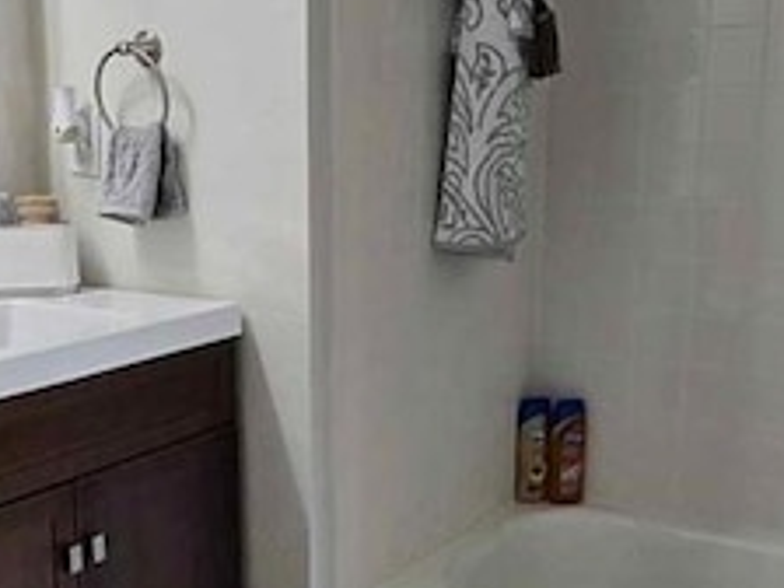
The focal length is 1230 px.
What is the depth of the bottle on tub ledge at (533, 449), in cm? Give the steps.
Endpoints: (535, 393), (530, 506)
True span ≈ 24.3 cm
Span in pixels = √((535 − 530)² + (506 − 393)²) = 113 px
Distance = focal length × true span / span in pixels = 1230 × 24.3 / 113 = 264.5 cm
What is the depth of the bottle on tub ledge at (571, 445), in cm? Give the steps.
Endpoints: (571, 396), (566, 505)
True span ≈ 23.3 cm
Span in pixels = √((571 − 566)² + (505 − 396)²) = 109 px
Distance = focal length × true span / span in pixels = 1230 × 23.3 / 109 = 262.9 cm
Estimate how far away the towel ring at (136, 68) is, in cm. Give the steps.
Endpoints: (133, 31), (133, 121)
True span ≈ 14.8 cm
Span in pixels = 121 − 31 = 90 px
Distance = focal length × true span / span in pixels = 1230 × 14.8 / 90 = 202.3 cm
